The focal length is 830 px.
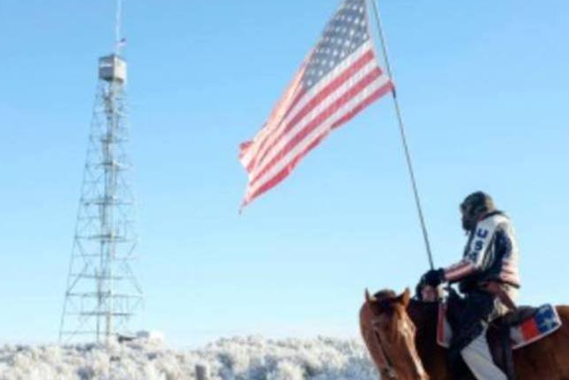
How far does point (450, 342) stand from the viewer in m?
6.12

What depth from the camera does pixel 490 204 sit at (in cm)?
649

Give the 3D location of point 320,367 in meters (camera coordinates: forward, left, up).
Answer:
(17.96, -0.77, -3.84)

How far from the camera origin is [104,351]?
95.7 ft

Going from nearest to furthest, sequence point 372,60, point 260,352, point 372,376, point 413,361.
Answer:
point 413,361 < point 372,60 < point 372,376 < point 260,352

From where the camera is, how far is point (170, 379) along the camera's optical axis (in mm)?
18402

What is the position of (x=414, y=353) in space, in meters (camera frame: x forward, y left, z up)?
(5.62, -0.88, -1.11)

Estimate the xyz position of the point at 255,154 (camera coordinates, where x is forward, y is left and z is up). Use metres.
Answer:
(9.45, 0.33, 0.40)

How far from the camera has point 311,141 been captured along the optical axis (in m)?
8.88

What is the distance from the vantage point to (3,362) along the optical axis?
2583cm

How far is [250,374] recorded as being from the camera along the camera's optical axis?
723 inches

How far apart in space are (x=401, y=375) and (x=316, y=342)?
24.8 m

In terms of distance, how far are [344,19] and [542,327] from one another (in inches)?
176

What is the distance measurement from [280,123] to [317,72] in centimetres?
73

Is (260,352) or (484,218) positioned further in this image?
(260,352)

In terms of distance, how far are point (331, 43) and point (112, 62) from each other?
35.4 metres

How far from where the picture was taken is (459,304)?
6.26m

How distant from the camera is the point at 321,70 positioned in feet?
29.9

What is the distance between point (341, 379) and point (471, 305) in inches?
302

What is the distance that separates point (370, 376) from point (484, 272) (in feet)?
24.9

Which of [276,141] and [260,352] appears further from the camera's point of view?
[260,352]

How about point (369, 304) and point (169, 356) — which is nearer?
point (369, 304)

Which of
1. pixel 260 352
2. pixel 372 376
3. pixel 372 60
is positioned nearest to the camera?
pixel 372 60
